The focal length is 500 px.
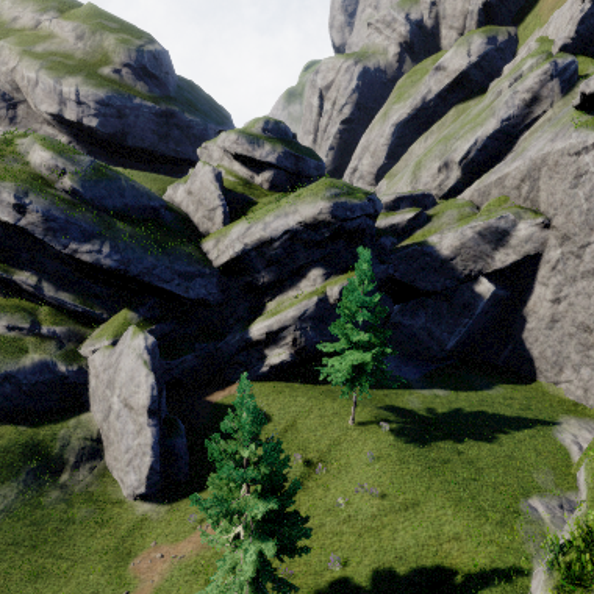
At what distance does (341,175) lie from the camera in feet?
240

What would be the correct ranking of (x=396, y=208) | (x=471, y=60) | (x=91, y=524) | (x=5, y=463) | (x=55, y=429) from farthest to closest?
(x=471, y=60)
(x=396, y=208)
(x=55, y=429)
(x=5, y=463)
(x=91, y=524)

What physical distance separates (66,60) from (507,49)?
1959 inches

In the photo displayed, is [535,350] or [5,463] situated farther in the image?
[535,350]

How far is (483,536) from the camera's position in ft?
68.1

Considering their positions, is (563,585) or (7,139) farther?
(7,139)

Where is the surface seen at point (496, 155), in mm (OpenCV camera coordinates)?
(18809, -13167, 45530)

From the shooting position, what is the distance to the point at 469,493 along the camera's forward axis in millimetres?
23284

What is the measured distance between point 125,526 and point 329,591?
1213 centimetres

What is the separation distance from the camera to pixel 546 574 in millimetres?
10589

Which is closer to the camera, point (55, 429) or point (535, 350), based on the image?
point (55, 429)

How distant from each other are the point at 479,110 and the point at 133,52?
36199 millimetres

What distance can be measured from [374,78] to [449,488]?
2353 inches

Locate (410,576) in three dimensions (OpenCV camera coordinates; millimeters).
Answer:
(4899, 12024, 20122)

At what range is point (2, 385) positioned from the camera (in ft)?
104

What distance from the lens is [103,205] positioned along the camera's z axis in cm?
3426

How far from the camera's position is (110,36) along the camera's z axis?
5811cm

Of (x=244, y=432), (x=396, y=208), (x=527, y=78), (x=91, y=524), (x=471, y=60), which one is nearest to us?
(x=244, y=432)

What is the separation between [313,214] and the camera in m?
32.0

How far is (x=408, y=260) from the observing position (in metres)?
36.8

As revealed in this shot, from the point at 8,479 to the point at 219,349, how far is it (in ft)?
46.2

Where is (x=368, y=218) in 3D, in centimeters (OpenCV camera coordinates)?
(499, -521, 3372)

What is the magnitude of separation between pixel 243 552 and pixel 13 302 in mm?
25339
